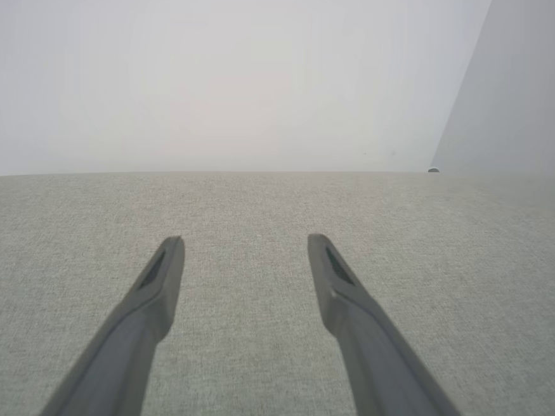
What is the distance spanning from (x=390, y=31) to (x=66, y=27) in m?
0.550

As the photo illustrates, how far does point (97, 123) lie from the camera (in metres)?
0.519

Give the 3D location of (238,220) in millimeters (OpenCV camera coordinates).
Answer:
(-40, 12, 311)

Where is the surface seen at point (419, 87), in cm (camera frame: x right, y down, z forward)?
(28.5, -24.3, 62.9)

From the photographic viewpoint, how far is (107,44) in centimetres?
45.8

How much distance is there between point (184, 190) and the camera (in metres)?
0.361

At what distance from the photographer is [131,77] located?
493 millimetres

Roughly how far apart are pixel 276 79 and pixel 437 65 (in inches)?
12.76

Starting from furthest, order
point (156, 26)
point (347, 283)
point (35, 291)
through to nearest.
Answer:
point (156, 26)
point (35, 291)
point (347, 283)

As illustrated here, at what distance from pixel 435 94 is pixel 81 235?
68.0 centimetres

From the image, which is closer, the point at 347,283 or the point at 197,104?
the point at 347,283

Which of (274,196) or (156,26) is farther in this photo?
(156,26)

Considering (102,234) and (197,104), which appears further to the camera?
(197,104)

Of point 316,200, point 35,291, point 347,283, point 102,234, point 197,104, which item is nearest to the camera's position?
point 347,283

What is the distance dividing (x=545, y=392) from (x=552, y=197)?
332 millimetres

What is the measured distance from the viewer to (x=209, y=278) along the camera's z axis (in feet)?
0.799

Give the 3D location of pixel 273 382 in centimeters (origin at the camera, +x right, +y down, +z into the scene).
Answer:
(-0.2, 10.2, 18.6)

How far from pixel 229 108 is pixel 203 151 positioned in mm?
98

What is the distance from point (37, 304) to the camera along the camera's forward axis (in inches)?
8.27

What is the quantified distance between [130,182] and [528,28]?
0.755m

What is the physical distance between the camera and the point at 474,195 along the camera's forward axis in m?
0.403

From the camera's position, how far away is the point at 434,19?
56.0 cm

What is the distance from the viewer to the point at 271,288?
24.0 cm
